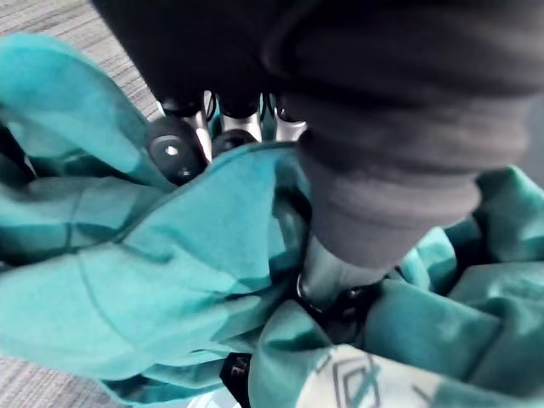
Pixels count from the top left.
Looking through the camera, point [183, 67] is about 58 millimeters away.
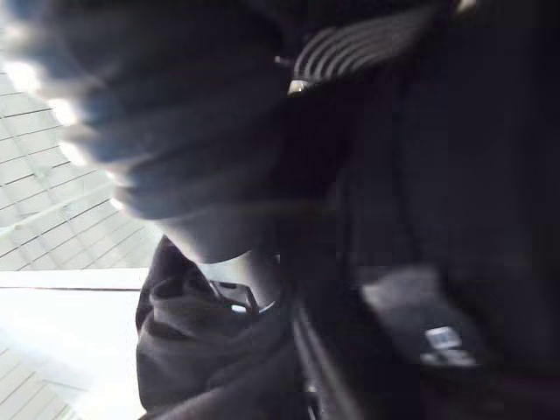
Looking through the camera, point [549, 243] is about 68 millimeters away.
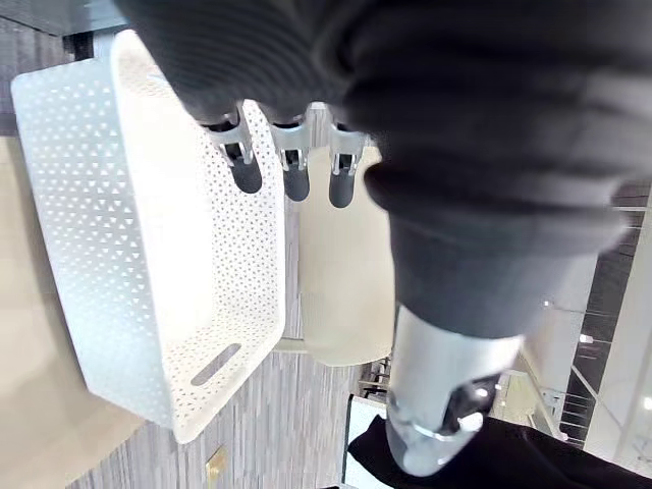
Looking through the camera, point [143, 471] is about 913 millimeters away.
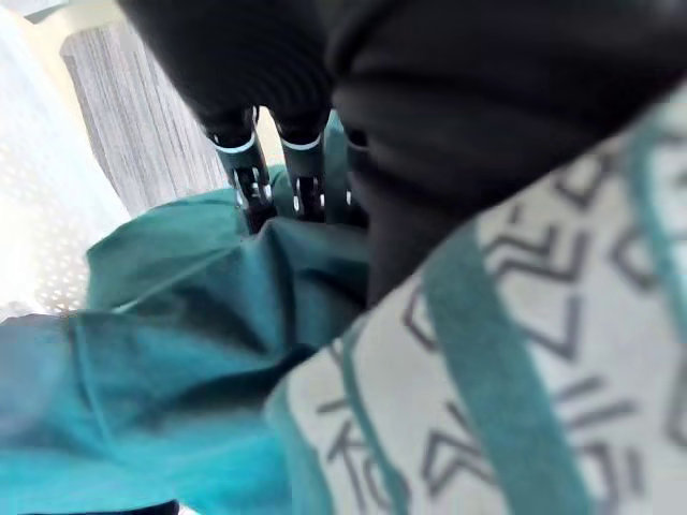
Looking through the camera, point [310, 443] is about 69 millimeters away.
